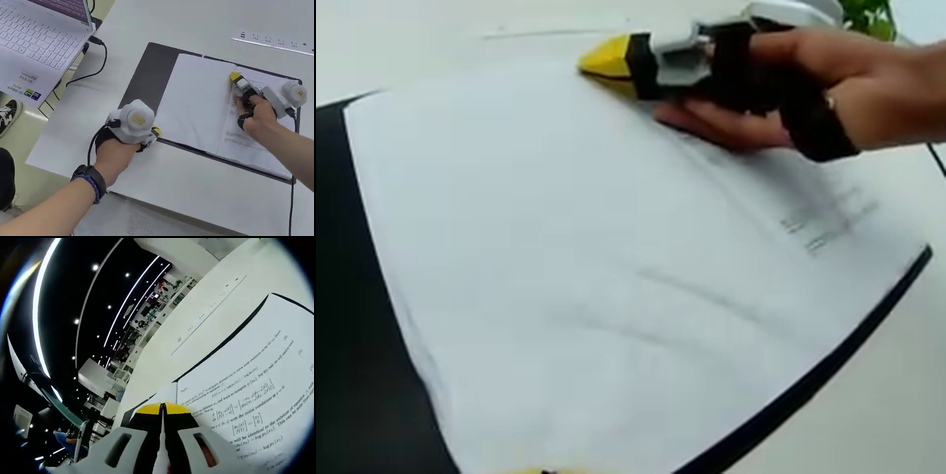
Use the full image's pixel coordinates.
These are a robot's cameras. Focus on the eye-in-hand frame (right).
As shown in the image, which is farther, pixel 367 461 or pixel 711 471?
pixel 711 471

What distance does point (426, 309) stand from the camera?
14.4cm

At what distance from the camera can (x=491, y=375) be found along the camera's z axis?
0.131 metres

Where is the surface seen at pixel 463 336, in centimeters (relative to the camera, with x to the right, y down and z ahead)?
(-6.0, 3.6, 14.0)

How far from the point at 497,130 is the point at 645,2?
2.016 feet

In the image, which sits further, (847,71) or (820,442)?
(847,71)

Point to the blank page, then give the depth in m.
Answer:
[582, 238], 0.189 m

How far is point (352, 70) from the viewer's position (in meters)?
0.291

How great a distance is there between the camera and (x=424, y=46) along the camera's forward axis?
348 millimetres

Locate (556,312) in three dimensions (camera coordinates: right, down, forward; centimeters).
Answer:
(-2.8, 2.9, 15.7)

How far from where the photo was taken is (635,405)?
0.136 m

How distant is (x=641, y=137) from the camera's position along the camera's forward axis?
0.268 m

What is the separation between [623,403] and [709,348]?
0.044 meters

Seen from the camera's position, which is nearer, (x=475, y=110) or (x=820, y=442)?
(x=820, y=442)

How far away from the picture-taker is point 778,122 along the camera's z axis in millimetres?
234

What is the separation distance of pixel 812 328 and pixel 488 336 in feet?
0.469

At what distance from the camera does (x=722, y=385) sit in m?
0.149

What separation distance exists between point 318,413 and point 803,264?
23.2cm
